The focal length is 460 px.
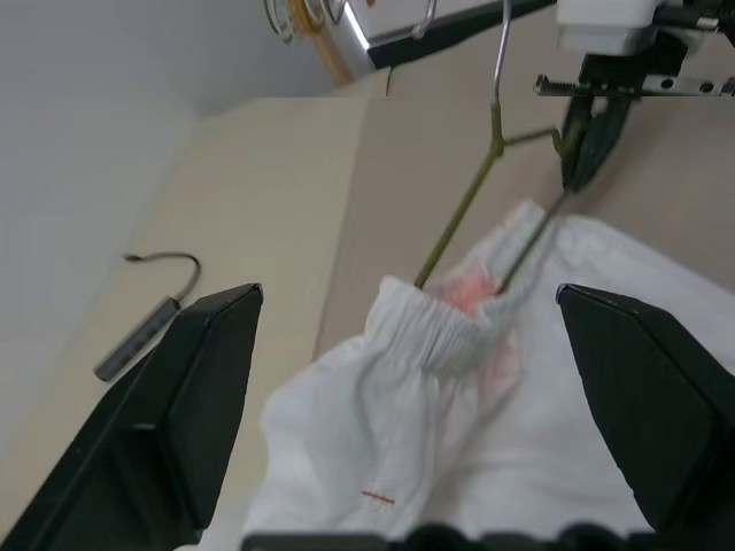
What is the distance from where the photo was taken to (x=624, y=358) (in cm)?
8.1

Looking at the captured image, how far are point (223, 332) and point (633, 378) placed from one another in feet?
0.23

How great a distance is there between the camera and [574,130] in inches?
12.97

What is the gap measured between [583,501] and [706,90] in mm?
251

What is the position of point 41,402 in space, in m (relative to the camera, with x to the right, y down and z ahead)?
(-0.385, 0.150, 0.530)

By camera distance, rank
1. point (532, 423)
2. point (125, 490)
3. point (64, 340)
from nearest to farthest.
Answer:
point (125, 490) → point (532, 423) → point (64, 340)

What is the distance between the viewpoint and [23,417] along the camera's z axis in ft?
1.68

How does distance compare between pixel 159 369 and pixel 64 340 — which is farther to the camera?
pixel 64 340

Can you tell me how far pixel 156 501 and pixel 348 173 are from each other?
524 millimetres

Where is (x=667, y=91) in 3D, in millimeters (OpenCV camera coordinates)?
(187, -115, 280)

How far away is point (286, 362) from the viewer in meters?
0.42

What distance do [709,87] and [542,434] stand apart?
230 mm

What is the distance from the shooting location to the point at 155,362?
0.07 meters

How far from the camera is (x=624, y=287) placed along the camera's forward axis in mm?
309

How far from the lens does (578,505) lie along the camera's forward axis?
0.794 ft

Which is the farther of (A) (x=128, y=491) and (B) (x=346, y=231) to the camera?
(B) (x=346, y=231)

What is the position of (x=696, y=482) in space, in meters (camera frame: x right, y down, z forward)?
(0.047, 0.030, 0.064)

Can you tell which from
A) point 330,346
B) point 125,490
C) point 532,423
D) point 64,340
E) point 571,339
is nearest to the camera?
point 125,490

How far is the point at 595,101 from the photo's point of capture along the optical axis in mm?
321

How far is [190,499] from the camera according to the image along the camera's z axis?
0.07m

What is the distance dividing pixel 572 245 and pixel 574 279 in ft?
0.11

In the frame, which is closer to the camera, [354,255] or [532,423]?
[532,423]

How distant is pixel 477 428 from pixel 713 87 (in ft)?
0.82
